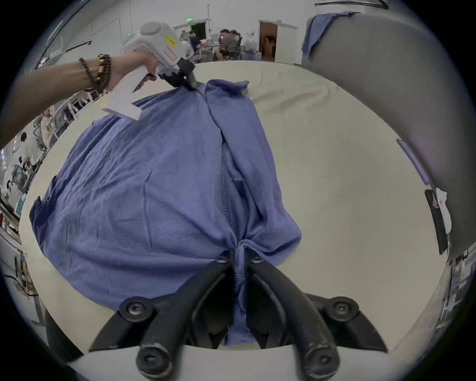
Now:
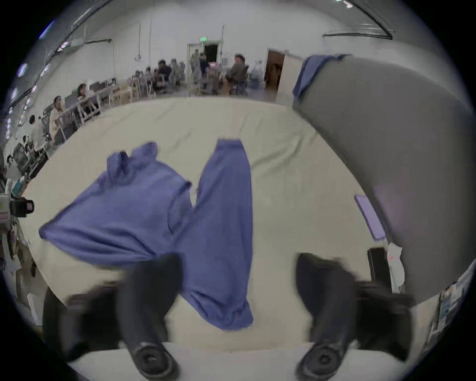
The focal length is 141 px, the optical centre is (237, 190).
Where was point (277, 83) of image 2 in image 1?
[273, 54]
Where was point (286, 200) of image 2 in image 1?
[348, 132]
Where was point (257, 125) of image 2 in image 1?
[277, 74]
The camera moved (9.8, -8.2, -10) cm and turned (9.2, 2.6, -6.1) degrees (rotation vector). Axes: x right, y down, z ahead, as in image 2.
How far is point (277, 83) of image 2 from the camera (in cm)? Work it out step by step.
In image 1: (273, 54)
Lens distortion: too large to triangulate
Depth by eye ~ 527.3 cm
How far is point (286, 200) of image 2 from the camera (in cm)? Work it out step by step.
In image 1: (348, 132)
Lens distortion: too large to triangulate
Depth by eye ~ 33.3 cm
